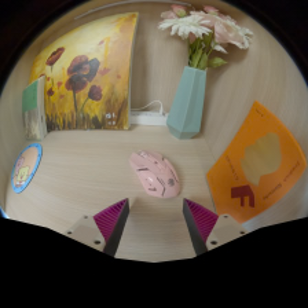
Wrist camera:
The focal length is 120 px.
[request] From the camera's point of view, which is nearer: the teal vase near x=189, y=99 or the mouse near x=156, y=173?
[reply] the mouse
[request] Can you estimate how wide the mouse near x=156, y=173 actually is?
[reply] 6.3 centimeters
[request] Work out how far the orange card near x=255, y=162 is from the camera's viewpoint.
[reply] 12.1 centimeters
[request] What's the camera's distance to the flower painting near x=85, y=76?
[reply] 23.5 centimeters
